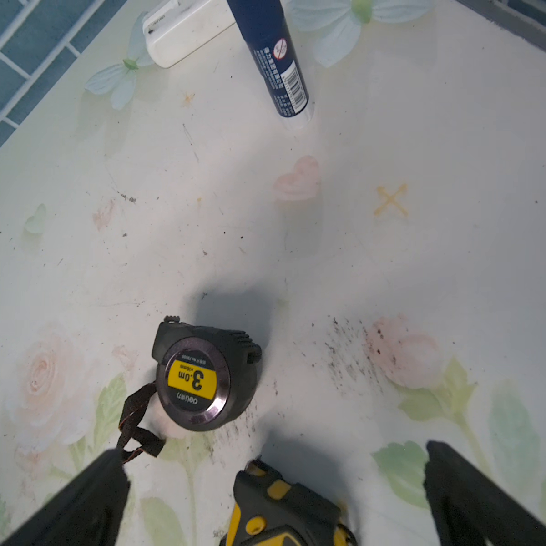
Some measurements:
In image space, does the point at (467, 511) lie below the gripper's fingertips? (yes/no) Yes.
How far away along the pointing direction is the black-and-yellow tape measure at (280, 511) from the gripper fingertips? 28 mm.
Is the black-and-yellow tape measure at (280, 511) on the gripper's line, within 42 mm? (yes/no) no
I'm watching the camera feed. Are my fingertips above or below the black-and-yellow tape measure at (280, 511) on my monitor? Above.
